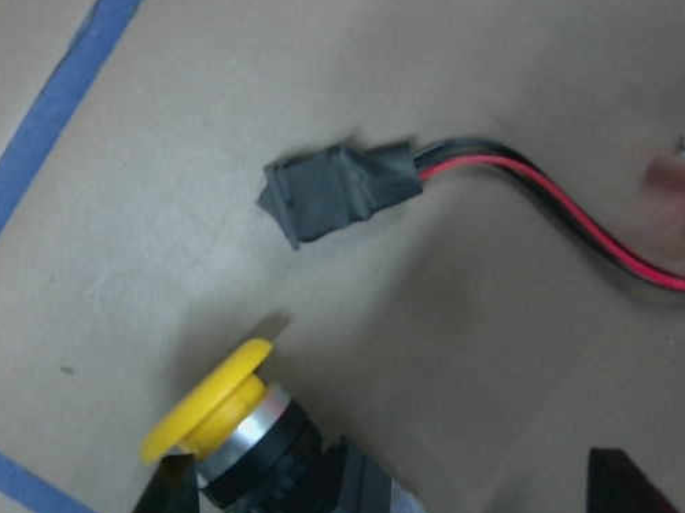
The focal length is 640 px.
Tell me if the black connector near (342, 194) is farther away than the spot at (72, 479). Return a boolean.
false

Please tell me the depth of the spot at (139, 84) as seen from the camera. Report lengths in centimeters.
Somewhere near 16.0 cm.

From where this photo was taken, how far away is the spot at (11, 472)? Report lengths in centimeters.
The spot at (11, 472) sits about 17.5 cm away.

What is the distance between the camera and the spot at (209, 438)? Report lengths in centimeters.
14.3 cm or so.

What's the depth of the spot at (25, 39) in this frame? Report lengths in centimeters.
About 15.8 cm from the camera.

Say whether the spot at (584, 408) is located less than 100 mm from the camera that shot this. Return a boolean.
false

